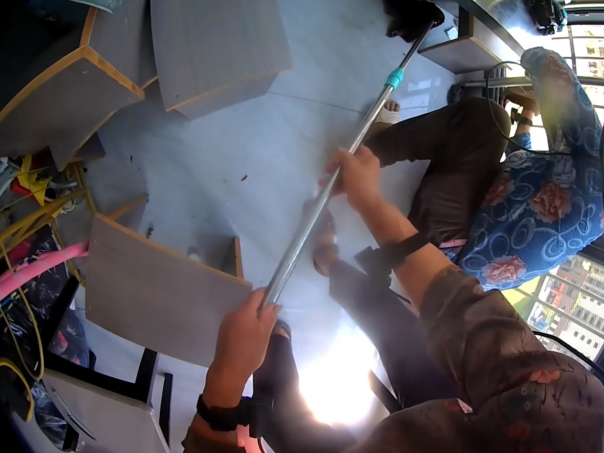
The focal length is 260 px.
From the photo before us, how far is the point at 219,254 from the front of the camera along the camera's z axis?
77.4 centimetres

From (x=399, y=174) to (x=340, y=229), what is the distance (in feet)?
1.040

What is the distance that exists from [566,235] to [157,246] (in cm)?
77.8

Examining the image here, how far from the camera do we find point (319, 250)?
806 mm

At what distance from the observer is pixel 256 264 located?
816 mm

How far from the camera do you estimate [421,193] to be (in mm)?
494

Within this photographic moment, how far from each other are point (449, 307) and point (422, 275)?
0.197ft

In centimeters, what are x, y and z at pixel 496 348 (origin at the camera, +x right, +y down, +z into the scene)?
(16.8, 11.4, 16.3)

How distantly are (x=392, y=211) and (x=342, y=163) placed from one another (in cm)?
11.9

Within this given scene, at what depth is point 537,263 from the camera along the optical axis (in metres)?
0.345

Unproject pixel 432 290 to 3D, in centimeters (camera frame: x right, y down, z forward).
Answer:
(16.5, 8.4, 29.3)

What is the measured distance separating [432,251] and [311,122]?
56.2 centimetres

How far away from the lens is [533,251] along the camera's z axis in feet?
1.121

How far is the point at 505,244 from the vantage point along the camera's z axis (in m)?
0.384

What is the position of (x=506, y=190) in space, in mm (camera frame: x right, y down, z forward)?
(403, -75, 390)

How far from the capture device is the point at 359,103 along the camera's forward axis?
73.6cm

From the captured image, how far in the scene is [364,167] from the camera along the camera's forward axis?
0.373 metres

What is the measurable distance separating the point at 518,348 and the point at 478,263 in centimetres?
32.8
